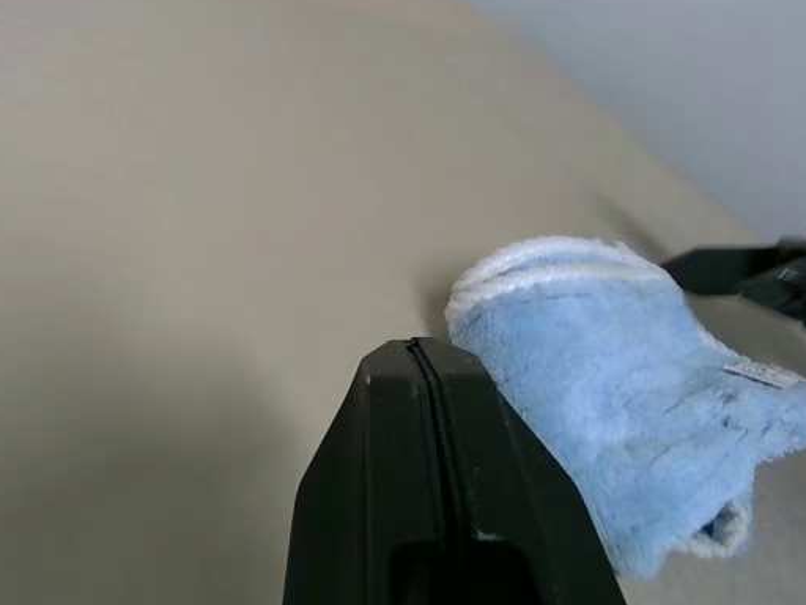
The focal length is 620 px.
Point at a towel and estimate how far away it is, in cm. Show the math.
Position in the image: (661, 423)
Endpoints: (457, 282), (750, 504)
Span in the image = sqrt((750 - 457)^2 + (504 - 282)^2) = 368 px
Actual span: about 11.2 cm
Distance from the camera = focal length * actual span / span in the image = 620 * 11.2 / 368 = 18.9 cm
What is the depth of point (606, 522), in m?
0.161
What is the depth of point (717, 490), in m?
0.166
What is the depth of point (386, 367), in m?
0.080
